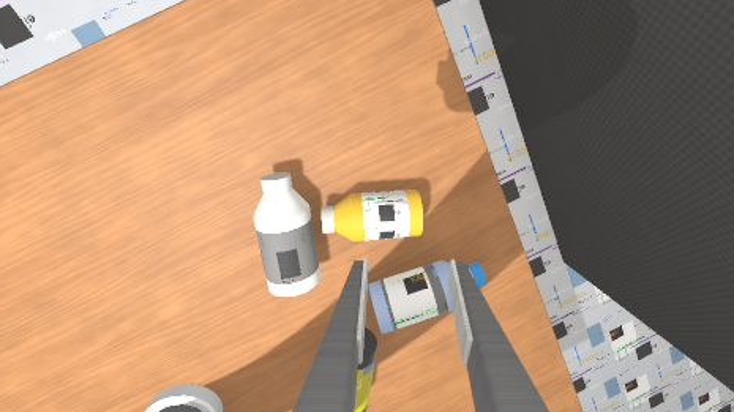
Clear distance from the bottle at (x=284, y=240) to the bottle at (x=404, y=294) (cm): 5.9
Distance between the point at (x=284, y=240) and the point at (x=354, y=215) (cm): 7.4
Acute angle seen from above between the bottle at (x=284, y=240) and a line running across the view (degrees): 84
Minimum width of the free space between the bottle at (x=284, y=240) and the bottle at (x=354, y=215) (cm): 1.0
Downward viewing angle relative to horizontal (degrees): 69
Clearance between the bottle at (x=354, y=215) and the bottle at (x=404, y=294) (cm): 4.9
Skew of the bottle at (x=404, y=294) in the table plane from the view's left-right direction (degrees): 15
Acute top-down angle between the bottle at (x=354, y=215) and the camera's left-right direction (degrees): 2
